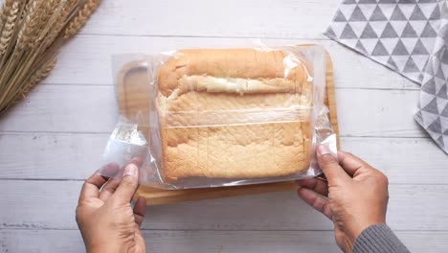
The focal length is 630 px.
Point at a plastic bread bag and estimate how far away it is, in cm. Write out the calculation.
Pixel: (220, 115)
Edges: (117, 125), (325, 109)
Apparent span = sqrt((325 - 117)^2 + (125 - 109)^2) = 209 px
True span ≈ 30.1 cm
Distance = focal length * true span / apparent span = 630 * 30.1 / 209 = 90.7 cm
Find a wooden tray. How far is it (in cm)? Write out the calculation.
Pixel: (140, 103)
Edges: (121, 114), (337, 141)
Apparent span = sqrt((337 - 121)^2 + (141 - 114)^2) = 218 px
True span ≈ 32.9 cm
Distance = focal length * true span / apparent span = 630 * 32.9 / 218 = 95.1 cm
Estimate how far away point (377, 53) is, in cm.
100.9
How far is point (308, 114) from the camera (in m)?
0.91
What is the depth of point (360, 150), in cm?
101.7
